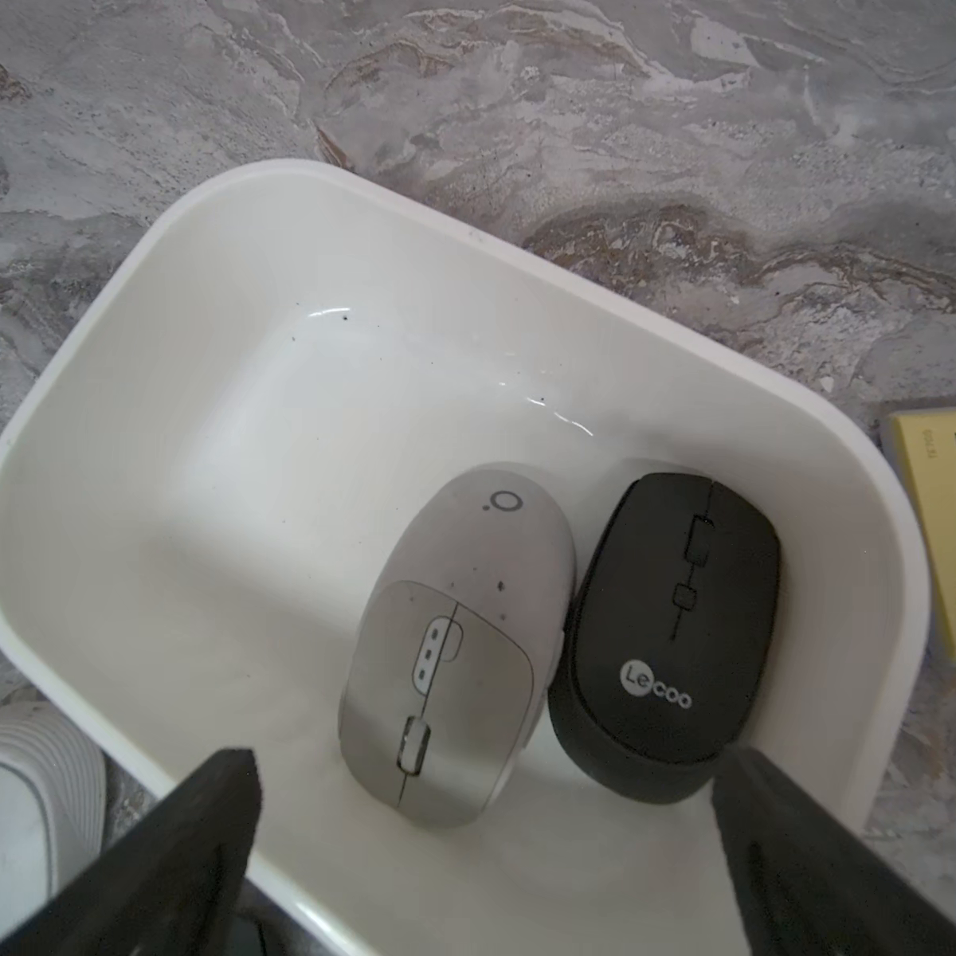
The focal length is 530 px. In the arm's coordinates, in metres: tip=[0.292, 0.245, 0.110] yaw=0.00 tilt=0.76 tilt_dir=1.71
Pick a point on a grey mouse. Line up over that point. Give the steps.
Grey mouse: at (460, 646)
Spot straight below the gripper: (523, 723)
Error right in the picture ≈ -0.018 m
Error up in the picture ≈ 0.020 m
Picture right, in the arm's axes = (cos(yaw), sin(yaw)) = (cos(0.00), sin(0.00)) = (1.000, 0.000)
Picture up, in the arm's axes = (-sin(yaw), cos(yaw)) = (0.000, 1.000)
Move = error right * picture right + error up * picture up = -0.018 * (1.000, 0.000) + 0.020 * (0.000, 1.000) = (-0.018, 0.020) m
New position = tip + move = (0.292, 0.245) + (-0.018, 0.020) = (0.274, 0.265) m
Distance to move = sqrt((-0.018)^2 + 0.020^2) = 0.027 m
Lined up before moving (within 0.02 m)? 0.027 >= 0.02, so no
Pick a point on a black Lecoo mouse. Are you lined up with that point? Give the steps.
Black Lecoo mouse: at (668, 639)
Spot straight below the gripper: (523, 723)
Error right in the picture ≈ 0.044 m
Error up in the picture ≈ 0.022 m
Picture right, in the arm's axes = (cos(yaw), sin(yaw)) = (cos(0.00), sin(0.00)) = (1.000, 0.000)
Picture up, in the arm's axes = (-sin(yaw), cos(yaw)) = (0.000, 1.000)
Move = error right * picture right + error up * picture up = 0.044 * (1.000, 0.000) + 0.022 * (0.000, 1.000) = (0.044, 0.022) m
New position = tip + move = (0.292, 0.245) + (0.044, 0.022) = (0.336, 0.267) m
Distance to move = sqrt(0.044^2 + 0.022^2) = 0.049 m
Lined up (within 0.02 m)? 0.049 >= 0.02, so no
